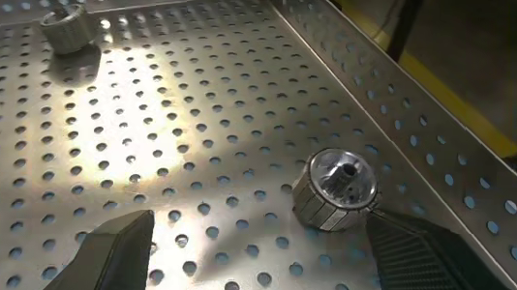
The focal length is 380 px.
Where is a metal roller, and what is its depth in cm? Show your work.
Location: (335, 191)
Endpoints: (324, 229), (349, 152)
Size in pixels = √((349 − 324)² + (229 − 152)²) = 81 px
True size ≈ 3.9 cm
Distance from the camera = focal length × true size ÷ size in pixels = 380 × 3.9 ÷ 81 = 18.3 cm
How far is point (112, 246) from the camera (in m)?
0.076
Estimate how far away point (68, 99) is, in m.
0.244
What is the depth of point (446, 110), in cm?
18.7
